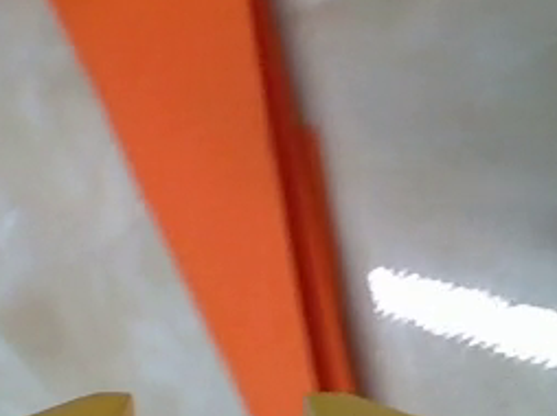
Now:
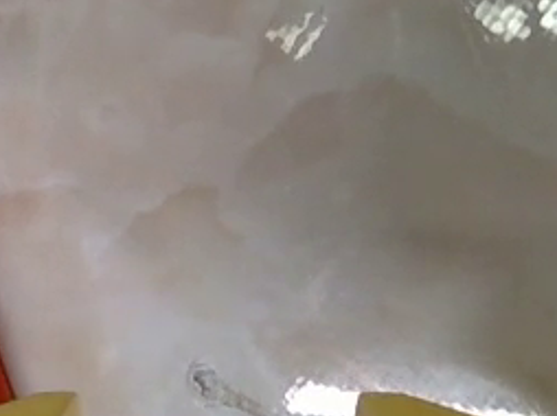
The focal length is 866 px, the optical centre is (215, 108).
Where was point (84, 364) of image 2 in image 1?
[440, 203]
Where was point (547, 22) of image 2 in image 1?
out of view
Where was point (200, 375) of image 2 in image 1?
out of view
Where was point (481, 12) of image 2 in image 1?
out of view
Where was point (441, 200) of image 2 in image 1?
out of view
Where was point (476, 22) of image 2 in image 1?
out of view
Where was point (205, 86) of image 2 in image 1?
out of view
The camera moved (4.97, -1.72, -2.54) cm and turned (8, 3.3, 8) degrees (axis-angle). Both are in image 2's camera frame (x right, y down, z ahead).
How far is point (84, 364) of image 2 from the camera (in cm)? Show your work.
Same point in image 1: (440, 203)
Lens distortion: small
Corrected for the turn = (440, 203) rotated by (-8, -3.3, -8) degrees = (412, 296)
Disparity in x = 412 − 84 = 328 px
Pixels from centre = 412 − 215 = 197 px
Depth = (focal length × move right − pixels from centre × move ahead) / disparity = (866 × 4.97 − 197 × (-2.54)) / 328 = (4304.02 − (-500.38)) / 328 = 4804.4 / 328 = 14.6 cm
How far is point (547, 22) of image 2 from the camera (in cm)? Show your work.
Same point in image 1: out of view, so can't triangulate
Depth by eye ≈ 9.4 cm
